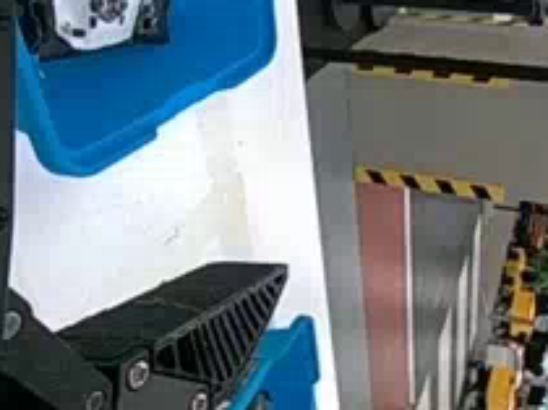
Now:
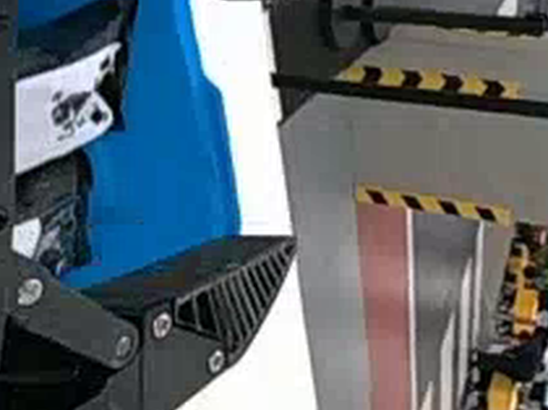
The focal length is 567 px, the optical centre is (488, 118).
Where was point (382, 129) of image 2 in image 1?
[381, 109]
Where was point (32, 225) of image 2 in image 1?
out of view
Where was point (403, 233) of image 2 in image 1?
[401, 221]
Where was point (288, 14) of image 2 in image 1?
out of view
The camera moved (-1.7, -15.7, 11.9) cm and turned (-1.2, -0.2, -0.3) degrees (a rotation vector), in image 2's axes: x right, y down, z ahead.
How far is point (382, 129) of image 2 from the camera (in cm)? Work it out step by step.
Match in image 1: (381, 109)
Lens distortion: small
With the camera's turn undone = (381, 109) rotated by (1.2, 0.2, 0.3) degrees = (383, 97)
Parallax in y = 97 − 129 = -32 px
Pixels from centre = 97 − 118 = -21 px
Depth = (focal length × move down − pixels from centre × move ahead) / parallax = (567 × (-15.7) − (-21) × 11.9) / (-32) = (-8901.9 − (-249.9)) / (-32) = -8652 / (-32) = 270.4 cm
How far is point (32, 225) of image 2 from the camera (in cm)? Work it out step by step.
Match in image 1: out of view, so can't triangulate
Estimated depth ≈ 26.3 cm
